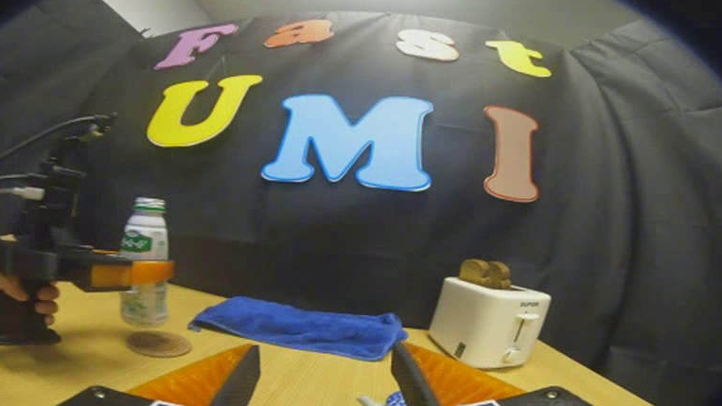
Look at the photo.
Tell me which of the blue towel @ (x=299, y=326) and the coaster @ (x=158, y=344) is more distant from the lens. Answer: The blue towel.
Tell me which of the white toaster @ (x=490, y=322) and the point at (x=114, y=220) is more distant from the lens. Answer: The point at (x=114, y=220).
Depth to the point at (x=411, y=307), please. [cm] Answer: Approximately 59.4 centimeters.
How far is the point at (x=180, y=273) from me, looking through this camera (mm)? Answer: Approximately 605 millimeters.
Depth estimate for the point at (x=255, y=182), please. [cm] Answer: Approximately 63.0 centimeters.
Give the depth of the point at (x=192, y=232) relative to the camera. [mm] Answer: Approximately 609 millimeters.
